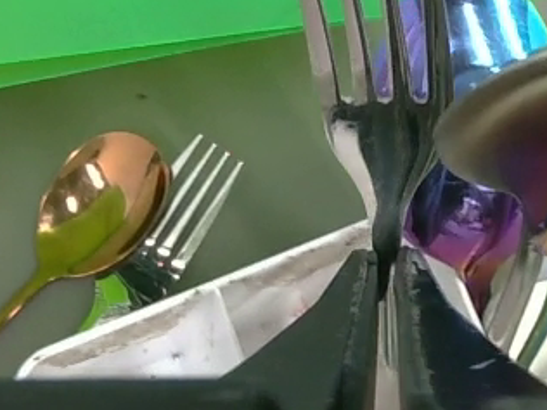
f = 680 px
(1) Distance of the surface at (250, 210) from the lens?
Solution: 10.9 inches
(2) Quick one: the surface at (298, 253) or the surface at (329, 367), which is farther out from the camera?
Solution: the surface at (298, 253)
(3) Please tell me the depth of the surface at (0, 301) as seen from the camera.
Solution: 9.6 inches
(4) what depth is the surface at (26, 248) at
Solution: 9.9 inches
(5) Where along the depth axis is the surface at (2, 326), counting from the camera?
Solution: 9.5 inches
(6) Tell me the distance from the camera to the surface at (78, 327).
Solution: 9.7 inches
